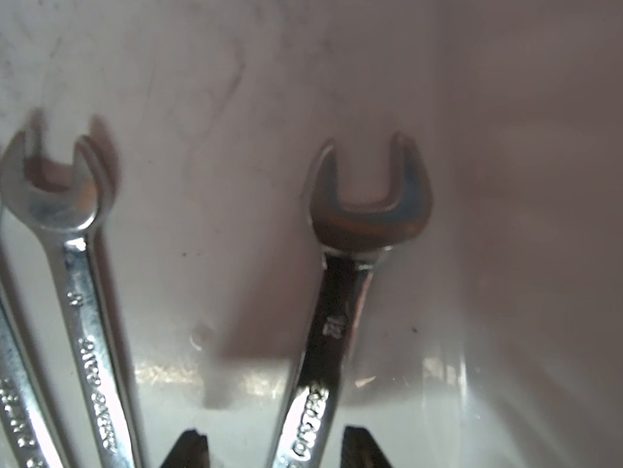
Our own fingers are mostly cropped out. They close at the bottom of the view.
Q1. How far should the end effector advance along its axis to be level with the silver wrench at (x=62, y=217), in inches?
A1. Depth-wise, along the approach, the silver wrench at (x=62, y=217) lies in front of the fingers by 1 inch.

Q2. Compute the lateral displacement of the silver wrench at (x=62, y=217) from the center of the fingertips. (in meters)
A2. Measured left/right from the fingertips, the silver wrench at (x=62, y=217) sits 0.05 meters to the left.

